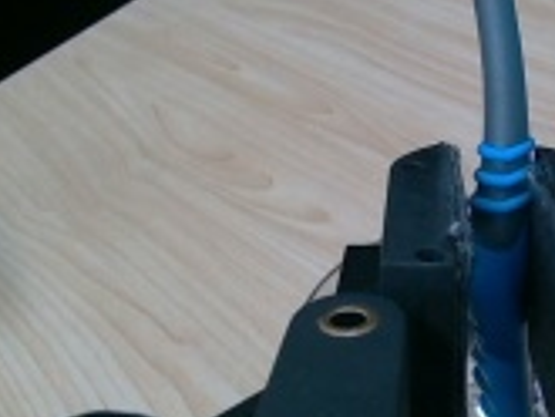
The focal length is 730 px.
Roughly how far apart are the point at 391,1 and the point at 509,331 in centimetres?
46.2

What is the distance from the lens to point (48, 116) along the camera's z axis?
0.559m

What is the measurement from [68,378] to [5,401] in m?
0.032

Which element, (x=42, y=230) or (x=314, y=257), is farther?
(x=42, y=230)

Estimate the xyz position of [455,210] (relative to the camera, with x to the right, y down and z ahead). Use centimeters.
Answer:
(2.1, 0.0, 8.6)

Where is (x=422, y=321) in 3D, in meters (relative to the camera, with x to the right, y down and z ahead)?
(0.015, 0.012, 0.077)

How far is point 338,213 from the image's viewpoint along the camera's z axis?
0.390 meters

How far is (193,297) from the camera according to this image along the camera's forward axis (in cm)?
38.6

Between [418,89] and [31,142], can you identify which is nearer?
[418,89]

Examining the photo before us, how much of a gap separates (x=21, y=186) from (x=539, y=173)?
460 mm

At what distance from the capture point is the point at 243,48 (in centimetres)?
54.1

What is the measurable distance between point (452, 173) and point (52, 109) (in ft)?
1.666

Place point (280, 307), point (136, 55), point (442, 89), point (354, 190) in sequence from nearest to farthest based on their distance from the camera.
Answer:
point (280, 307)
point (354, 190)
point (442, 89)
point (136, 55)

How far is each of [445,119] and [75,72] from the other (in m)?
0.307

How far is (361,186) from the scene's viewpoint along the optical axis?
39.9 cm

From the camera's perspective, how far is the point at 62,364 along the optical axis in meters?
0.387

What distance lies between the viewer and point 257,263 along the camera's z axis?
385mm

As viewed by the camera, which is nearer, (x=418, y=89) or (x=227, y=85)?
(x=418, y=89)

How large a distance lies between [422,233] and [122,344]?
0.320 m

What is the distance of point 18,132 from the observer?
558 mm

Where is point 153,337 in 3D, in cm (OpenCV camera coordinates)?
(-5.8, 6.2, 37.7)

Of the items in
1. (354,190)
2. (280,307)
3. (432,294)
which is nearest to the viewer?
(432,294)

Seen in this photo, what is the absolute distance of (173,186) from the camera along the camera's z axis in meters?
0.455
